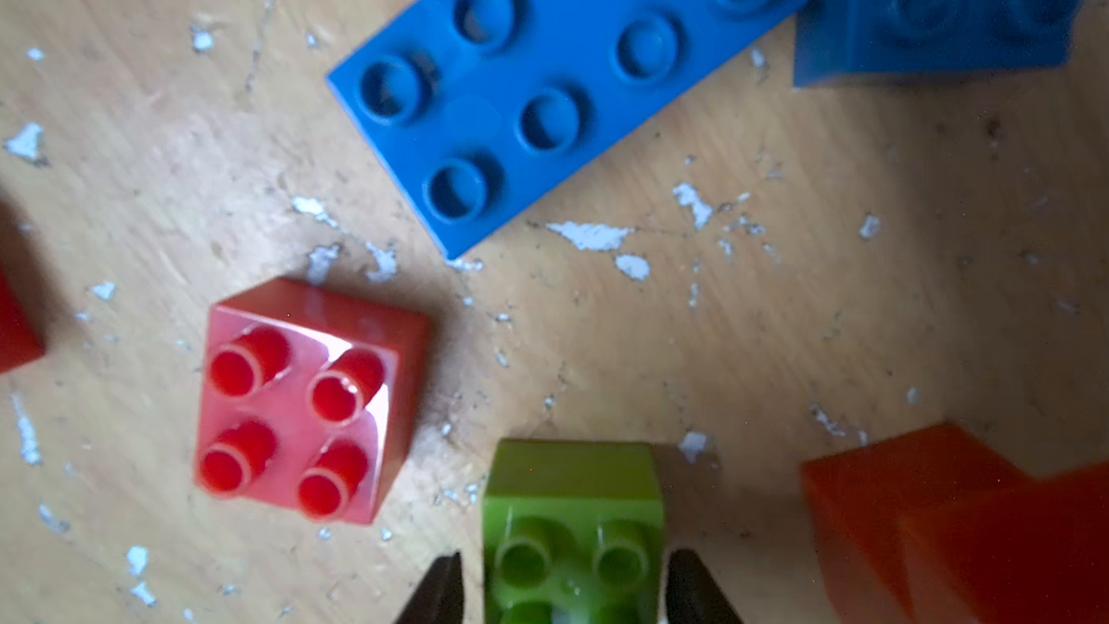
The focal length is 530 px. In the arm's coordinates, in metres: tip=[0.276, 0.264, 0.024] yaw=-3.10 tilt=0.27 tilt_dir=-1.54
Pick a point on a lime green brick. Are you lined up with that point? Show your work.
Lime green brick: pixel (572, 592)
Going straight down, the gripper lands at: (552, 584)
Gap right in the picture ≈ 0.003 m
Gap up in the picture ≈ 0.002 m
Picture right, in the arm's axes = (cos(yaw), sin(yaw)) = (cos(-3.10), sin(-3.10)) = (-0.999, -0.042)
Picture up, in the arm's axes = (-sin(yaw), cos(yaw)) = (0.042, -0.999)
Move = gap right × picture right + gap up × picture up = 0.003 × (-0.999, -0.042) + 0.002 × (0.042, -0.999) = (-0.003, -0.002) m
Target = tip + move = (0.276, 0.264) + (-0.003, -0.002) = (0.273, 0.262) m
Length of the move = √((-0.003)² + (-0.002)²) = 0.004 m
Lined up (within 0.02 m)? 0.004 < 0.02, so yes
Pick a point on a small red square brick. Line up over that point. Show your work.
Small red square brick: pixel (308, 402)
Going straight down, the gripper lands at: (552, 584)
Gap right in the picture ≈ -0.039 m
Gap up in the picture ≈ 0.035 m
Picture right, in the arm's axes = (cos(yaw), sin(yaw)) = (cos(-3.10), sin(-3.10)) = (-0.999, -0.042)
Picture up, in the arm's axes = (-sin(yaw), cos(yaw)) = (0.042, -0.999)
Move = gap right × picture right + gap up × picture up = -0.039 × (-0.999, -0.042) + 0.035 × (0.042, -0.999) = (0.040, -0.033) m
Target = tip + move = (0.276, 0.264) + (0.040, -0.033) = (0.316, 0.231) m
Length of the move = √(0.040² + (-0.033)²) = 0.052 m
Lined up before the move (within 0.02 m)? 0.052 ≥ 0.02, so no
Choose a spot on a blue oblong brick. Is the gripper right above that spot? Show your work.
Blue oblong brick: pixel (564, 28)
Going straight down, the gripper lands at: (552, 584)
Gap right in the picture ≈ 0.002 m
Gap up in the picture ≈ 0.086 m
Picture right, in the arm's axes = (cos(yaw), sin(yaw)) = (cos(-3.10), sin(-3.10)) = (-0.999, -0.042)
Picture up, in the arm's axes = (-sin(yaw), cos(yaw)) = (0.042, -0.999)
Move = gap right × picture right + gap up × picture up = 0.002 × (-0.999, -0.042) + 0.086 × (0.042, -0.999) = (0.002, -0.086) m
Target = tip + move = (0.276, 0.264) + (0.002, -0.086) = (0.278, 0.178) m
Length of the move = √(0.002² + (-0.086)²) = 0.086 m
Lined up (within 0.02 m)? 0.086 ≥ 0.02, so no
